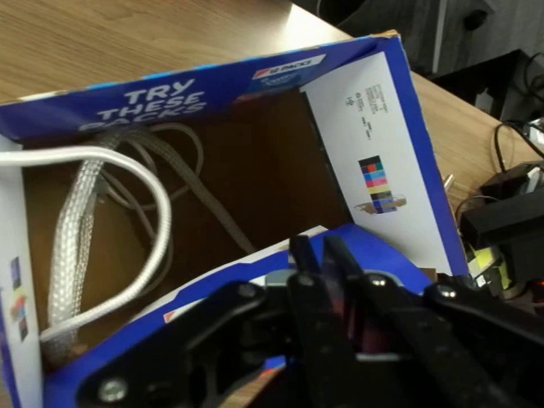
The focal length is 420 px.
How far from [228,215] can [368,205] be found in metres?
0.191

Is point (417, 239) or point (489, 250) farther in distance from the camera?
point (489, 250)

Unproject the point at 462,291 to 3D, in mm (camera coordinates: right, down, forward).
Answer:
(54, 25, 123)

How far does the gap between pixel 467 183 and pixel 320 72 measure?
416mm

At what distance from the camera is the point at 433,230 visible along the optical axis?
0.869 ft

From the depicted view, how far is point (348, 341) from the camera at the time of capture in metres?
0.094

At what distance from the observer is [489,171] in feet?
2.047

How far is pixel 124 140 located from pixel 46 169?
2.96 inches

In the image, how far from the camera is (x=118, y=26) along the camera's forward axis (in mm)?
399

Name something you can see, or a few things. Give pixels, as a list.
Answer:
- white strings (71, 243)

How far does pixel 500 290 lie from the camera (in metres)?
0.583

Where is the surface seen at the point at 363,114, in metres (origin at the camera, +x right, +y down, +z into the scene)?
(0.057, -0.057, 0.267)

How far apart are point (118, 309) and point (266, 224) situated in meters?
0.178

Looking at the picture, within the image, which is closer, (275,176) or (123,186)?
(123,186)

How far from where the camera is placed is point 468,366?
0.086 metres

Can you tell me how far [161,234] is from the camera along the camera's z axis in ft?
1.294

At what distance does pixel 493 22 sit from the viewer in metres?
1.764

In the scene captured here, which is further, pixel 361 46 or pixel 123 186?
pixel 123 186
